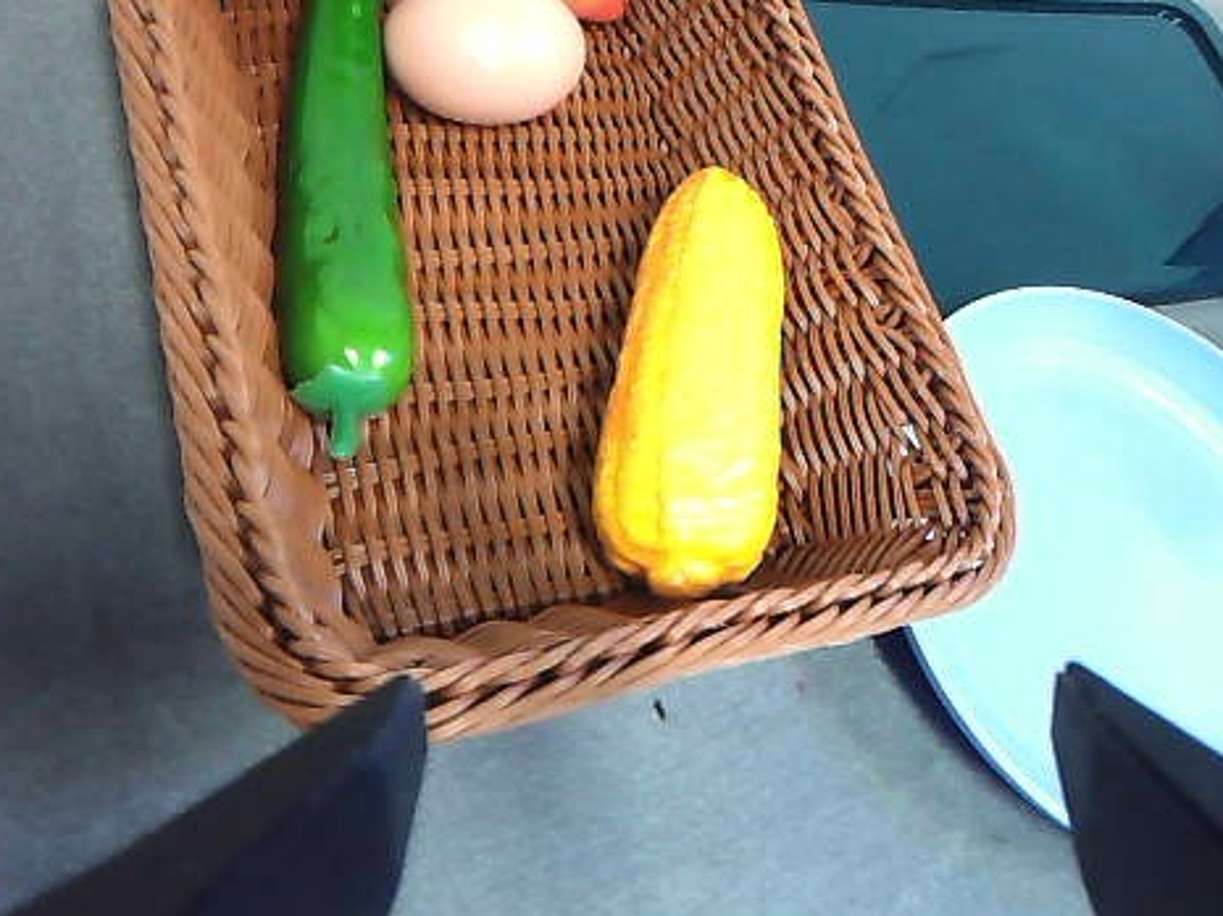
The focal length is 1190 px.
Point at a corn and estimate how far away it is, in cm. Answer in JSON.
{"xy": [693, 382], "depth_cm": 31.0}
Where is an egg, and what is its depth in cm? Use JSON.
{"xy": [487, 43], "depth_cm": 35.0}
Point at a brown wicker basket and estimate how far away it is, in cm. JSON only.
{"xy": [516, 675], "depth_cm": 24.4}
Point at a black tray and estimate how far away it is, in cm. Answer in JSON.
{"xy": [1063, 138], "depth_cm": 51.4}
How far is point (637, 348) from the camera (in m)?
0.321
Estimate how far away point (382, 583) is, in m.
0.301
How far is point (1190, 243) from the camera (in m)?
0.510
